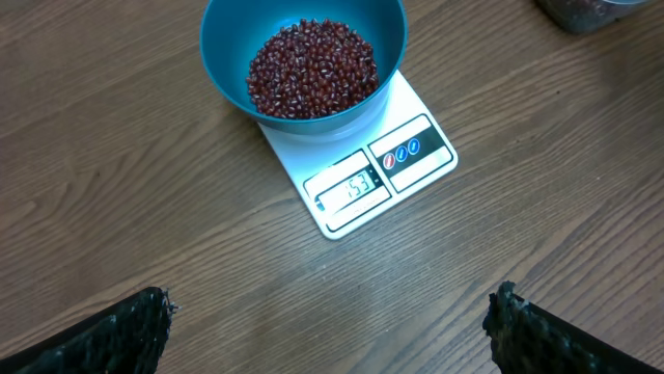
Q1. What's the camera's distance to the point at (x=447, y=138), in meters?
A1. 0.351 meters

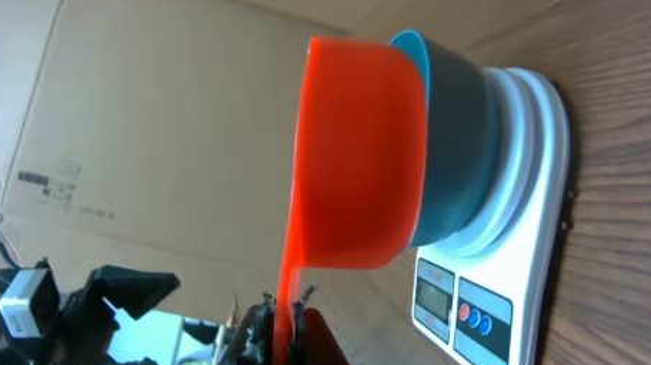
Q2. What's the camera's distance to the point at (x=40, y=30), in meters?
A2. 0.957 meters

